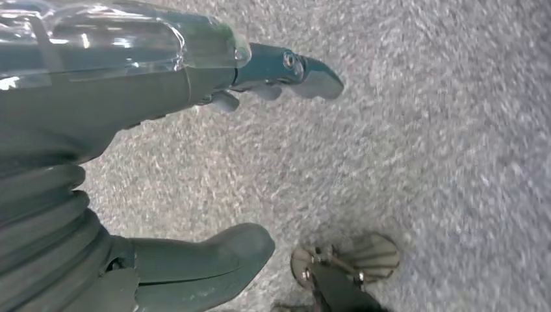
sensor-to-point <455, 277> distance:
46 centimetres
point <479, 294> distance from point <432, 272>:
7 centimetres
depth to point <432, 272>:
47 centimetres
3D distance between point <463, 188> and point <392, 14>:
32 centimetres
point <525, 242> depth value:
43 centimetres
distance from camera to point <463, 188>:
46 centimetres
